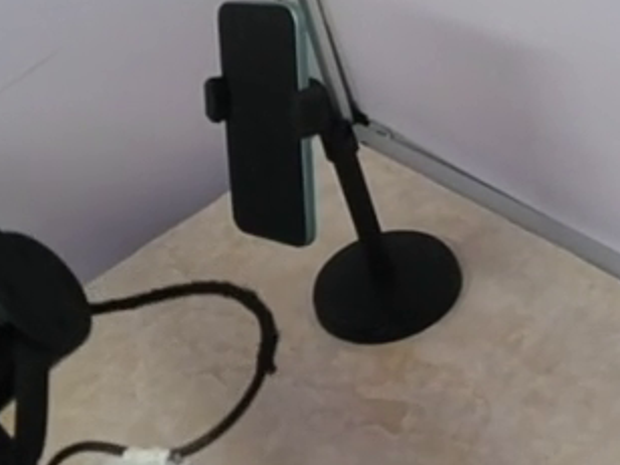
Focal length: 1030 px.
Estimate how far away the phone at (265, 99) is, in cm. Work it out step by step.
Physical span: about 14.5 cm
Opposite edges: (261, 3), (273, 240)
Span in the image = sqrt((273 - 261)^2 + (240 - 3)^2) = 237 px
Distance = focal length * physical span / span in the image = 1030 * 14.5 / 237 = 63.0 cm
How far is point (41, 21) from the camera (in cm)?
79.2
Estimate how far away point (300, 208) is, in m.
0.608
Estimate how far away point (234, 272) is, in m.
0.836
